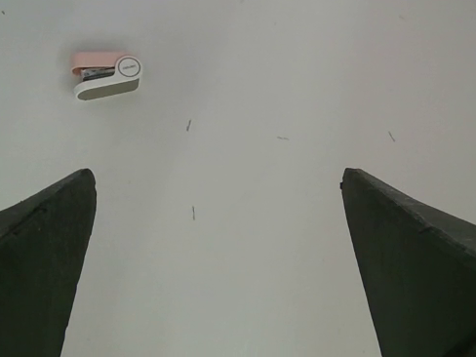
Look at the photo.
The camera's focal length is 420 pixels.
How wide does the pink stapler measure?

4.1 centimetres.

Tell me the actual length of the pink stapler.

5.7 centimetres.

